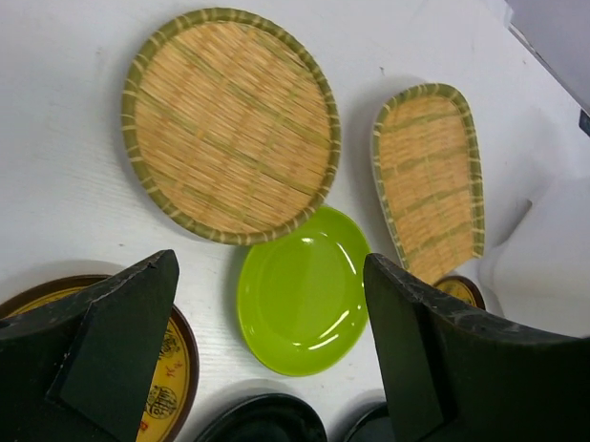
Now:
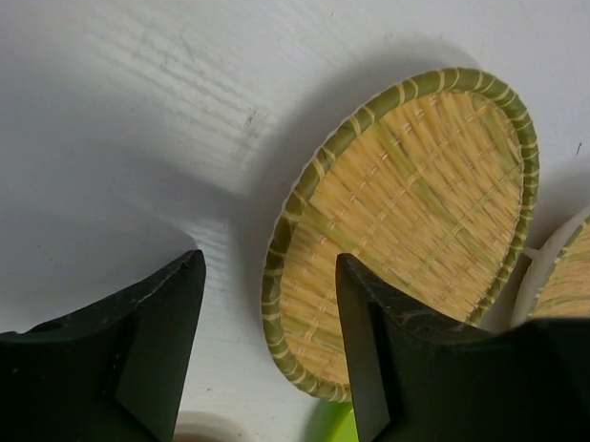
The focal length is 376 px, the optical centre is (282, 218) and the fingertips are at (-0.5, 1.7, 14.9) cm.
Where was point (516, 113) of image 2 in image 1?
[275, 31]
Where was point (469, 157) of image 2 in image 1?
[261, 65]
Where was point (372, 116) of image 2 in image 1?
[163, 35]
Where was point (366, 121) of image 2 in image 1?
[160, 38]
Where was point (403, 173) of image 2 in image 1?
[213, 78]
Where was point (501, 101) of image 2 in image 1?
[258, 25]
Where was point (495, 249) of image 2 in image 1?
[320, 130]
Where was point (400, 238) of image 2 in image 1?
[235, 126]
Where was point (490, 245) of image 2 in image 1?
[314, 128]
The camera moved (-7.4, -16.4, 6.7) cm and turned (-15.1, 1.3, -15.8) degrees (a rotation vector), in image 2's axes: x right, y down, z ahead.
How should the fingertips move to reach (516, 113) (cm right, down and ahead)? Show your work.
Same point in image 1: (275, 31)
Lens distortion: small
With the camera's turn undone = (275, 31) rotated by (15.1, -1.3, 15.8) degrees = (341, -108)
Shift in y = -108 - 113 = -221 px
Pixels from centre = -108 - 218 = -326 px
Depth = (focal length · move down - pixels from centre · move ahead) / shift = (376 · (-16.4) - (-326) · 6.7) / (-221) = (-6166.4 - (-2184.2)) / (-221) = -3982.2 / (-221) = 18.0 cm
Right of the camera ≈ 11.4 cm
Down from the camera ≈ -5.1 cm
Offset = (right, down, depth) - fingertips = (11.4, -5.1, 18.0) - (-0.5, 1.7, 14.9) = (11.9, -6.8, 3.1) cm
Is that point where the fingertips would close? no
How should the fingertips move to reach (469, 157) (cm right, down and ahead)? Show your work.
Same point in image 1: (261, 65)
Lens distortion: small
With the camera's turn undone = (261, 65) rotated by (15.1, -1.3, 15.8) degrees = (313, -68)
Shift in y = -68 - 157 = -225 px
Pixels from centre = -68 - 218 = -286 px
Depth = (focal length · move down - pixels from centre · move ahead) / shift = (376 · (-16.4) - (-286) · 6.7) / (-225) = (-6166.4 - (-1916.2)) / (-225) = -4250.2 / (-225) = 18.9 cm
Right of the camera = (x - centre x) · depth / focal length = (469 - 282) · 18.9 / 376 = 9.4 cm
Down from the camera = (y - centre y) · depth / focal length = (157 - 218) · 18.9 / 376 = -3.1 cm
Offset = (right, down, depth) - fingertips = (9.4, -3.1, 18.9) - (-0.5, 1.7, 14.9) = (9.9, -4.8, 4.0) cm
Is that point where the fingertips would close? no
